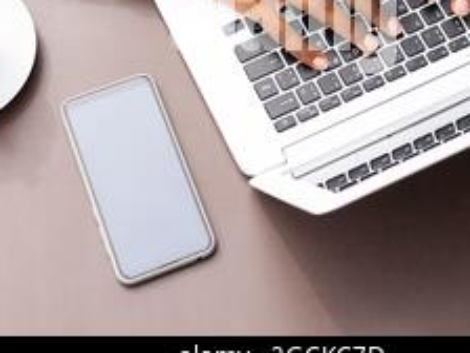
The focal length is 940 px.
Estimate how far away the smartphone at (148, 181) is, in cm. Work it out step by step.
Opposite edges: (101, 87), (172, 272)
True size across the view ≈ 14.6 cm
Apparent size = √((172 − 101)² + (272 − 87)²) = 198 px
Depth = focal length × true size / apparent size = 940 × 14.6 / 198 = 69.3 cm
